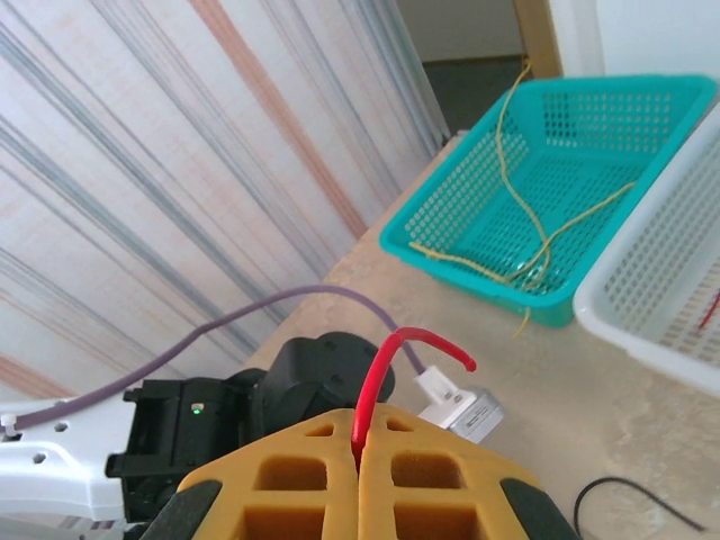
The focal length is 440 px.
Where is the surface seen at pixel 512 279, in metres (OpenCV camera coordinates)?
(0.196, 0.016, 0.560)

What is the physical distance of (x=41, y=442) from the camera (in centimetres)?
24.3

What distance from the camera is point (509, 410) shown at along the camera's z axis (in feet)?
1.512

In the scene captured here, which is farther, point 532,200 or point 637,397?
point 532,200

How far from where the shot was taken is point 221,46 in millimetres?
622

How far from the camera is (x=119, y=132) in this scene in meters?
0.579

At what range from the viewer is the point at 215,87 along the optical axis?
63.4cm

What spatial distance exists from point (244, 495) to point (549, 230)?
594 mm

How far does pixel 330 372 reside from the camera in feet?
0.854

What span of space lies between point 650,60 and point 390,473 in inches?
28.43

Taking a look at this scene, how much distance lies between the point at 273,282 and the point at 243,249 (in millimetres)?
88

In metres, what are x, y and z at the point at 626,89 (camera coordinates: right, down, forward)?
(0.339, -0.224, 0.554)

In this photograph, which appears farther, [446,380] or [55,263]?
[55,263]

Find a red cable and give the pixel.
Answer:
(388, 360)

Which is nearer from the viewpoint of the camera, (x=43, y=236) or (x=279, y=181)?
(x=43, y=236)

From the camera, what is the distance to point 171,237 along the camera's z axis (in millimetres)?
658

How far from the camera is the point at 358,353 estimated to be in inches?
11.08

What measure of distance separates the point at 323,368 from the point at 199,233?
19.24 inches
